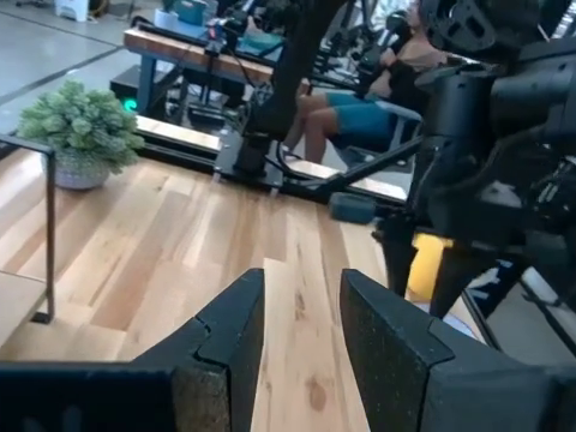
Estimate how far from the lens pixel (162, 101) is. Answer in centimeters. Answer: 228.0
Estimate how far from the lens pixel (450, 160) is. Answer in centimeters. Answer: 29.7
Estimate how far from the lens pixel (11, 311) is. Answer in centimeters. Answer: 30.8
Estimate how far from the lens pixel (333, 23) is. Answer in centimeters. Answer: 55.2
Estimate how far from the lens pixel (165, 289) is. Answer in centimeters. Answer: 44.2
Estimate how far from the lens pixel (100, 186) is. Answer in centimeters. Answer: 57.6
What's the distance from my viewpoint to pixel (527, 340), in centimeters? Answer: 216.0
